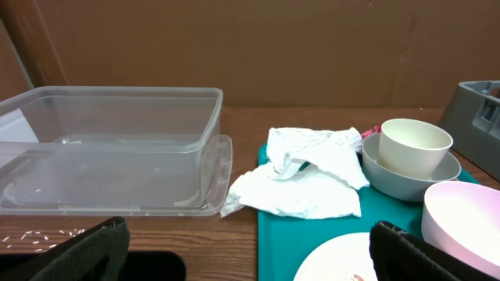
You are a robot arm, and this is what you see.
- Which way, up or down in the wrist camera picture, should the jaws move so they point straight at the plate @ (339,260)?
- Looks like down.
- Tell me the sideways offset of the plate @ (339,260) relative to the end effector. In mm, please.
- Probably 86 millimeters to the right.
- Give me the range from the camera to the plate @ (339,260). In mm, please.
- It's roughly 244 millimeters from the lens.
- I want to know the distance between the gripper fingertips and the white napkin @ (309,193). In mm, please.
- 235 millimeters, roughly.
